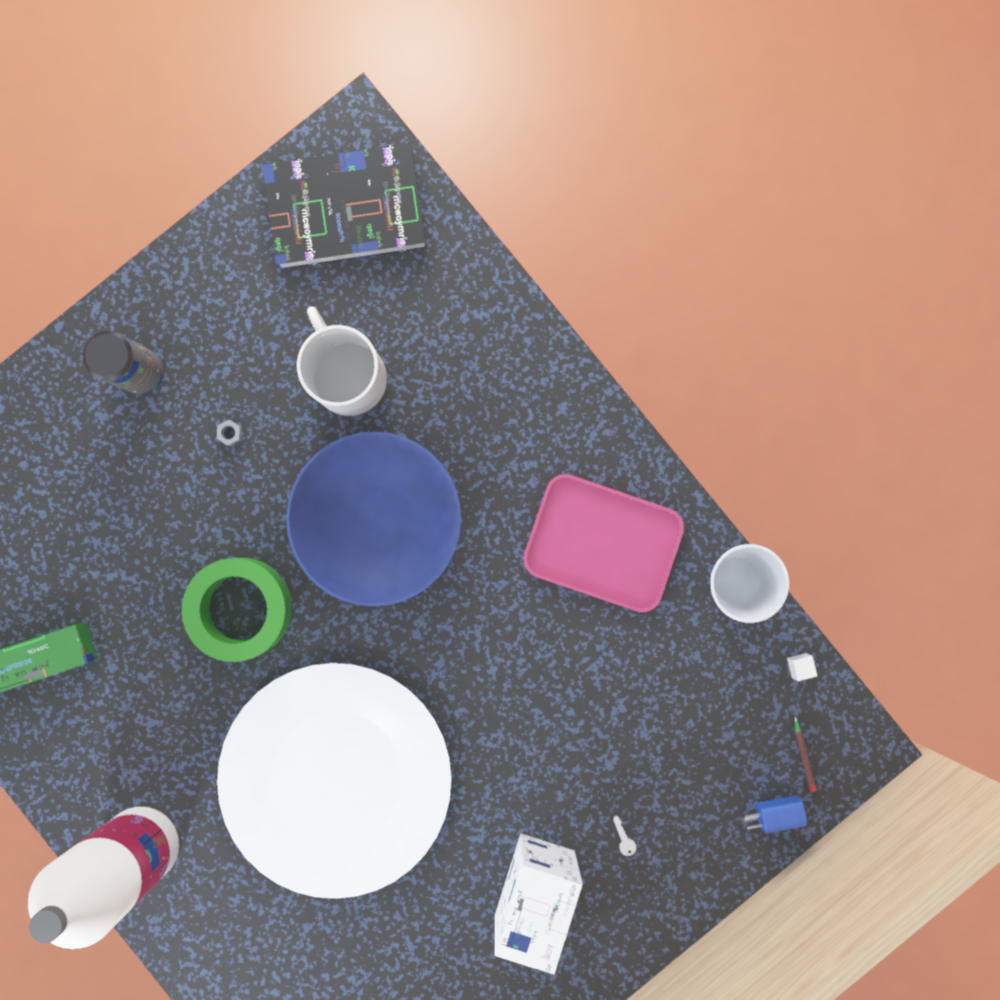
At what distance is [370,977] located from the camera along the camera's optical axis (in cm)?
146.8

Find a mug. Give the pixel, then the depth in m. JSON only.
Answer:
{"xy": [341, 368], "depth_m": 1.486}

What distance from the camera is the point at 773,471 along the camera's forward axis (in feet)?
6.929

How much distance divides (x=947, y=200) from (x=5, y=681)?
5.345 feet

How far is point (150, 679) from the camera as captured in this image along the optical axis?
58.20 inches

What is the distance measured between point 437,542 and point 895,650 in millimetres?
986

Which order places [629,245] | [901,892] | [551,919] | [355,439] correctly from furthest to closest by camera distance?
[629,245], [355,439], [551,919], [901,892]

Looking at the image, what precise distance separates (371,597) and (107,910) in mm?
423

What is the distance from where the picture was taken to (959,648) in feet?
6.901

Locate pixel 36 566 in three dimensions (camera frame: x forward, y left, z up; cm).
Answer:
(148.2, 53.7, -7.7)

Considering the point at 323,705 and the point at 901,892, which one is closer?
the point at 901,892

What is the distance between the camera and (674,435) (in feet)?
6.934

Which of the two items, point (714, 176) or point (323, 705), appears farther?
point (714, 176)

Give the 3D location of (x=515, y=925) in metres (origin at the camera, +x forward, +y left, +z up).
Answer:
(1.327, -0.016, -0.441)

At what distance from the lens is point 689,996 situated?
1.353m

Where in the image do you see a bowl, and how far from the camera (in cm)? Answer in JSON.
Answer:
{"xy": [373, 518], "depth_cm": 148.0}

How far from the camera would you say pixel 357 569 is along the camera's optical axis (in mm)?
1470

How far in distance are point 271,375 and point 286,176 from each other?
0.750ft

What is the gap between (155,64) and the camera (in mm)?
2131
